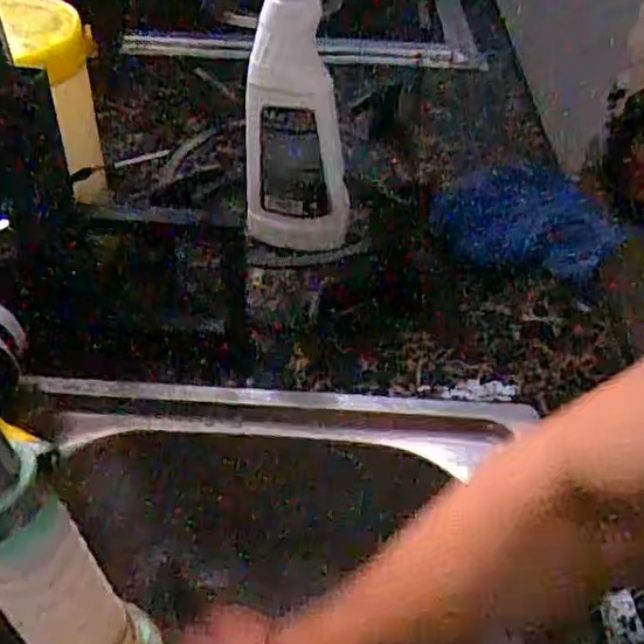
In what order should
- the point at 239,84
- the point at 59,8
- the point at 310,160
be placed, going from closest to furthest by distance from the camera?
the point at 59,8 → the point at 310,160 → the point at 239,84

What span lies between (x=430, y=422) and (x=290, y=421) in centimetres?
9.7

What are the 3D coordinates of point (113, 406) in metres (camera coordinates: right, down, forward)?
(-0.143, 0.058, 0.486)

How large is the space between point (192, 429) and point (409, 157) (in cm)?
26.1

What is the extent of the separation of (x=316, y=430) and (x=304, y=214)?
0.187 metres

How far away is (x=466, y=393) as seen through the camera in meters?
0.516

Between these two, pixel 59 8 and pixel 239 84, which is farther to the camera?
pixel 239 84

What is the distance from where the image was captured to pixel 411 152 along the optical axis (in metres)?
0.541

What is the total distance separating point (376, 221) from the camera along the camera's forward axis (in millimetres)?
582

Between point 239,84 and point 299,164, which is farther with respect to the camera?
point 239,84

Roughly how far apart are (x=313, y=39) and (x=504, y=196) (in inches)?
7.59

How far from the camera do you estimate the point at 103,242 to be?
0.520 m

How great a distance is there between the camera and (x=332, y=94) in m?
0.514

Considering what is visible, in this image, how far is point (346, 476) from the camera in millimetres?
497

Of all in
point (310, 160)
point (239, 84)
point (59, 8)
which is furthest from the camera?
point (239, 84)

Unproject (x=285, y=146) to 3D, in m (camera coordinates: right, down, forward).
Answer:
(-0.028, -0.136, 0.542)

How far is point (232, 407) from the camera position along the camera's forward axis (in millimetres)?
499

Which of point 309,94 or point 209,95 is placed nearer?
point 309,94

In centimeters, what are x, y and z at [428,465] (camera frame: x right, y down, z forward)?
(7.2, 9.7, 49.2)

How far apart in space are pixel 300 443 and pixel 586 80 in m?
0.311

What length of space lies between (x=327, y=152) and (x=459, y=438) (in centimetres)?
23.5

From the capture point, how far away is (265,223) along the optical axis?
593mm

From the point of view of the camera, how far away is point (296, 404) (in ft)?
1.635
